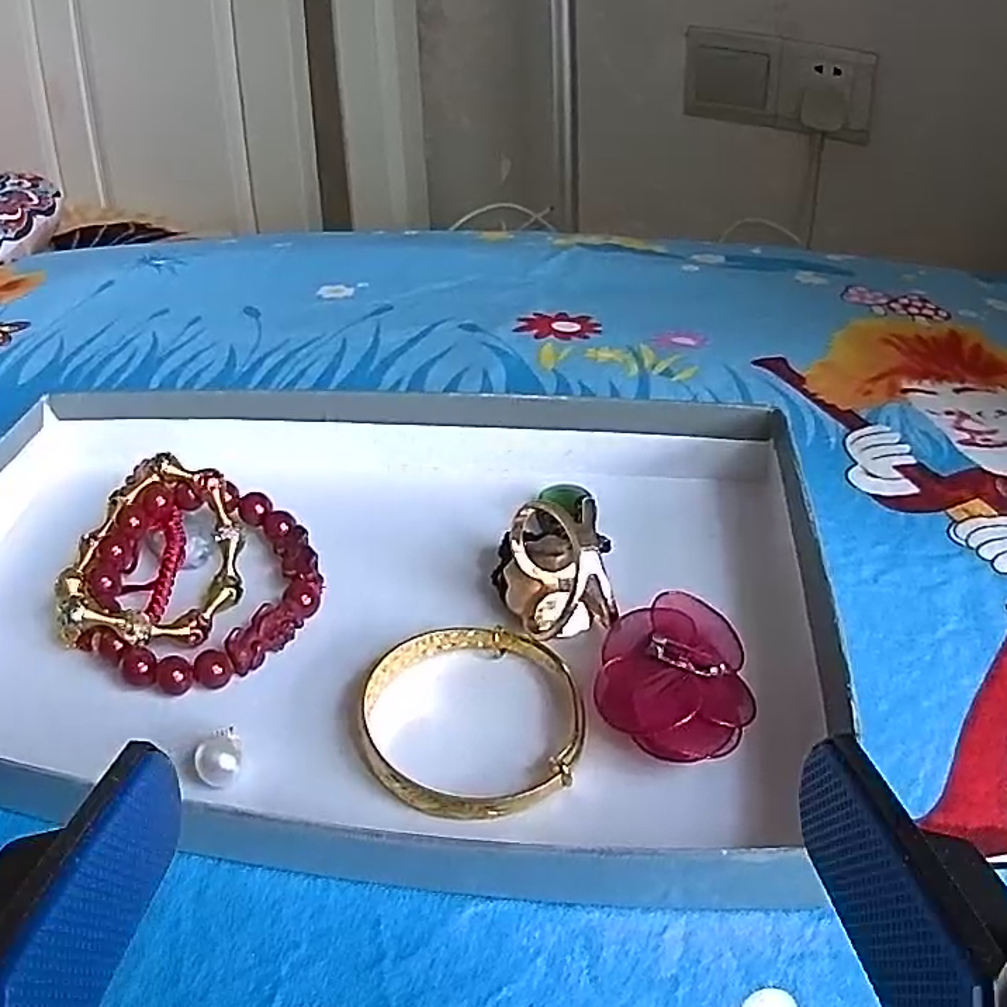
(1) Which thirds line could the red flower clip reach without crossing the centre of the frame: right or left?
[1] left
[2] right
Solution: [2]
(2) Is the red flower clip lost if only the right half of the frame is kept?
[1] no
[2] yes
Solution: [1]
